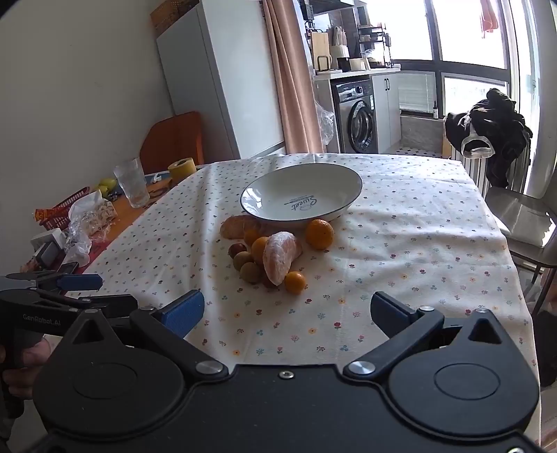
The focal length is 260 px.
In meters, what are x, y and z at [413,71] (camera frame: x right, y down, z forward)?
(1.337, -1.668, 2.114)

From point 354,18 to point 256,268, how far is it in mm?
3026

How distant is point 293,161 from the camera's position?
62.8cm

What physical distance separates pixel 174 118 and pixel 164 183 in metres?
0.755

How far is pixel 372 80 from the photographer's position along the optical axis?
6.092 feet

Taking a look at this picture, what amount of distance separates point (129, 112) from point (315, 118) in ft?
3.492

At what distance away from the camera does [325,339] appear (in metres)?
0.231

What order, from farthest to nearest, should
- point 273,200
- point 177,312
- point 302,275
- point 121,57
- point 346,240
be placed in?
point 121,57 → point 273,200 → point 346,240 → point 302,275 → point 177,312

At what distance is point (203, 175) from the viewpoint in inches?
26.55

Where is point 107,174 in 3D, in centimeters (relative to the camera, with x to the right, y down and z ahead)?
(-97.3, -30.2, 114.9)

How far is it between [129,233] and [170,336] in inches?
20.10

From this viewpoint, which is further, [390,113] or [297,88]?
[390,113]

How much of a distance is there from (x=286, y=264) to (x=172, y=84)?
142.6 centimetres

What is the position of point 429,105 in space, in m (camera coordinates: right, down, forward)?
(1.527, -1.329, 2.223)

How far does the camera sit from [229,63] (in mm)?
980

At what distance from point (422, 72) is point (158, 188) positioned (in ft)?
8.908

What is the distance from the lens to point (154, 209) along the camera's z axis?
54.8 centimetres

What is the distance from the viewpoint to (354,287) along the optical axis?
27.6cm

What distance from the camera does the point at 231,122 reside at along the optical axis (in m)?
1.092

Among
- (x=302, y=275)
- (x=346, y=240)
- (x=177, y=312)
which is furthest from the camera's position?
(x=346, y=240)

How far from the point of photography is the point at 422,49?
6.294 ft

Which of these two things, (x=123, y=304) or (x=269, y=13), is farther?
(x=269, y=13)
